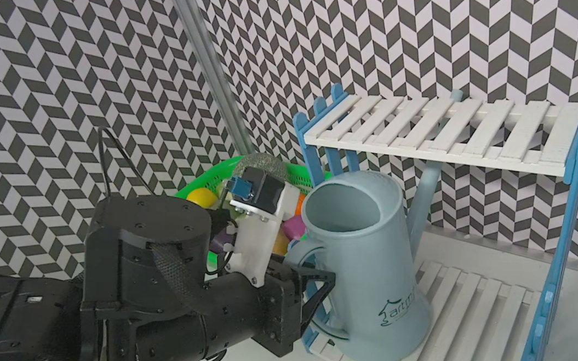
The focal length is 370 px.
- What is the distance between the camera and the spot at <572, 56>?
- Approximately 40.5 centimeters.
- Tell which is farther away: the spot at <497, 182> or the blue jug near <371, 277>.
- The spot at <497, 182> is deeper.
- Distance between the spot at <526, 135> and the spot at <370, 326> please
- Somewhere around 23.3 centimeters.
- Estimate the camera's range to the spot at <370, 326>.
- It's 38.5 centimeters away.
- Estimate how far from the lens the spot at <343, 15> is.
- It's roughly 55.6 centimeters from the lens.
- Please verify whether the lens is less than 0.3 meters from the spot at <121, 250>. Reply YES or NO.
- YES
